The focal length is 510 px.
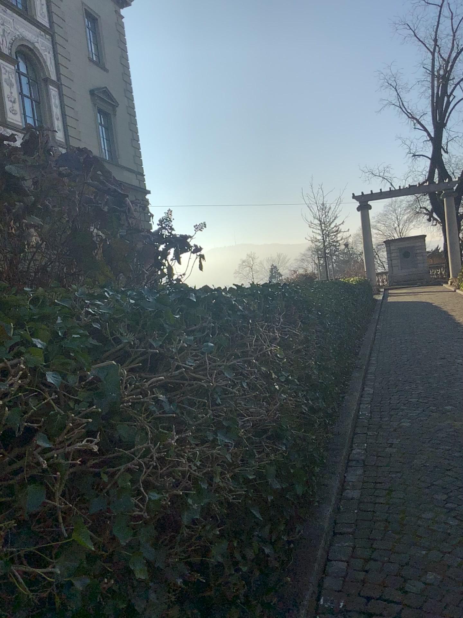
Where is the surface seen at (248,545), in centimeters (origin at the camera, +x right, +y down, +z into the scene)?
(7, 90, 190)

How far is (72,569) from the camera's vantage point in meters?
1.05

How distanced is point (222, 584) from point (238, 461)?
49cm

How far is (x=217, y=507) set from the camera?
64.2 inches

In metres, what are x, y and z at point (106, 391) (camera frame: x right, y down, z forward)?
(-0.34, 0.24, 1.40)

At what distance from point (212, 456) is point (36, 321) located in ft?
2.77

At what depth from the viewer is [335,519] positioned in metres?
3.22

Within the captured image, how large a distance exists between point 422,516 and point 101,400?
8.34 ft

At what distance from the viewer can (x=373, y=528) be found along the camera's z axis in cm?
306

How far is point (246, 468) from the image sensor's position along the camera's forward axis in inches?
83.1

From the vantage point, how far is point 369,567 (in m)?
2.69

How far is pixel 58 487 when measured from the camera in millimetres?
1102

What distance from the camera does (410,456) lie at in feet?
13.4

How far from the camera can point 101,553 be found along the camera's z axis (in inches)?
45.8

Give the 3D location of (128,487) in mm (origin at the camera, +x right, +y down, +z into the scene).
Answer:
(-270, 487, 1349)
